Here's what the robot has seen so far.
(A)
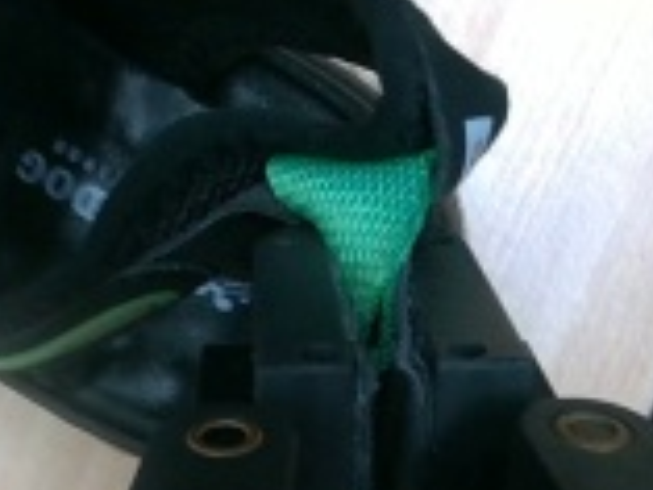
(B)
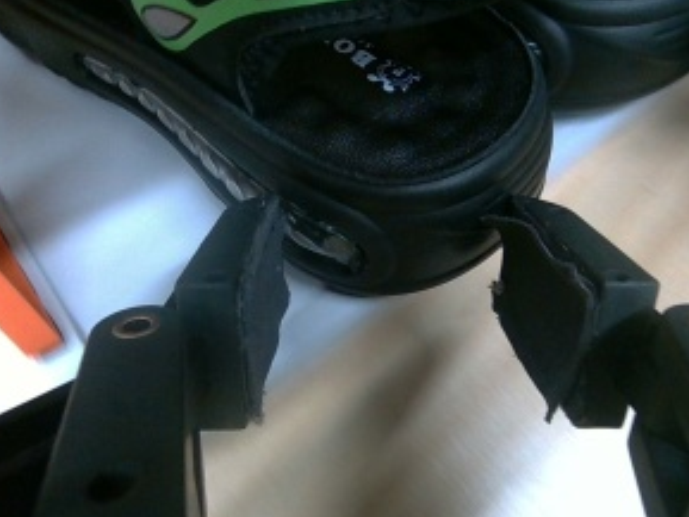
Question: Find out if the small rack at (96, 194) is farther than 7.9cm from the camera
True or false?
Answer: True

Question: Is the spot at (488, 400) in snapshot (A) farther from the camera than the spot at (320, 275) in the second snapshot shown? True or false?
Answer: False

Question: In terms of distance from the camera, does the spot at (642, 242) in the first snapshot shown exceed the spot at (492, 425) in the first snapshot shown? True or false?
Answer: True

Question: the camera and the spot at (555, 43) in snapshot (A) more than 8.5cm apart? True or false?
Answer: True

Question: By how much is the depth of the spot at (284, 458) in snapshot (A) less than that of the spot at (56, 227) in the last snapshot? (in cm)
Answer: 5.5

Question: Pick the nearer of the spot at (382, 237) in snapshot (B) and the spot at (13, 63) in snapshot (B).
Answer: spot at (382, 237) in snapshot (B)

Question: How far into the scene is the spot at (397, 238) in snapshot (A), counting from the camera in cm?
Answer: 9.9

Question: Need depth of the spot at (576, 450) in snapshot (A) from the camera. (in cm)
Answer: 7.5

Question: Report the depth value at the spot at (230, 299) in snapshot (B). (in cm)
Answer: 7.1

